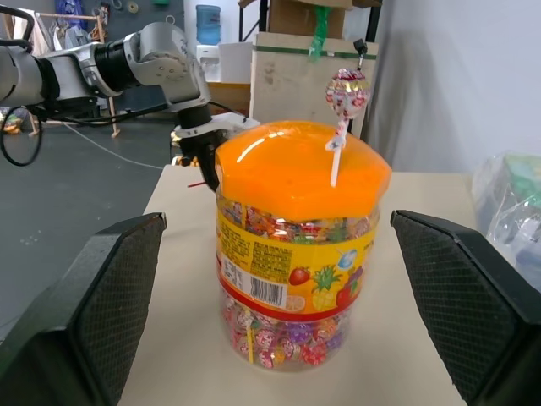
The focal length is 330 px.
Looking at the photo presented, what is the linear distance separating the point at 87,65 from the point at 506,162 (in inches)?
26.57

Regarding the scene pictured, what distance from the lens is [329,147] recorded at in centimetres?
21.3

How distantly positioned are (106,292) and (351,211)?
0.17 metres

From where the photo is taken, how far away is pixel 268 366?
280 millimetres

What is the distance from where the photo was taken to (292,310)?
0.24m

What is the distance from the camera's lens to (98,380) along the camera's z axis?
61mm

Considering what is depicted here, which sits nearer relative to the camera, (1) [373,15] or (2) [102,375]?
(2) [102,375]

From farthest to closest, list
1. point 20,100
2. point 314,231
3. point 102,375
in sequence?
point 20,100 > point 314,231 > point 102,375

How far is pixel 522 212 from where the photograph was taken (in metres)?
0.48

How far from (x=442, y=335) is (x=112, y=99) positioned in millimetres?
409

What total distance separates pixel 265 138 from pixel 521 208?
446 mm

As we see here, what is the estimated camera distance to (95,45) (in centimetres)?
35.4

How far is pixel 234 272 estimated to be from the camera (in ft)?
0.81

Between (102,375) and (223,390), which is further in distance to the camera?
(223,390)

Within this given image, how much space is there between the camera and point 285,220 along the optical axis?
21.1 cm

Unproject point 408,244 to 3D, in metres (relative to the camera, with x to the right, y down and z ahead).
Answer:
(0.040, 0.012, 0.093)

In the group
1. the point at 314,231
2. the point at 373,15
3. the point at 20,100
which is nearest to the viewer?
the point at 314,231

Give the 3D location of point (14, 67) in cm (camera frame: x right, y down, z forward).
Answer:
(-22.5, -12.2, 29.7)

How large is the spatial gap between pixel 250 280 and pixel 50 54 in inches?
12.42

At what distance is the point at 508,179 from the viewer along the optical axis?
55.2 centimetres

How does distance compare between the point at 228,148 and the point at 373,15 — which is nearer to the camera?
the point at 228,148

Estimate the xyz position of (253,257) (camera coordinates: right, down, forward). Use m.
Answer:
(-0.008, 0.037, 0.227)

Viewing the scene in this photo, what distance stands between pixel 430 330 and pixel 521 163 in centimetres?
65.3
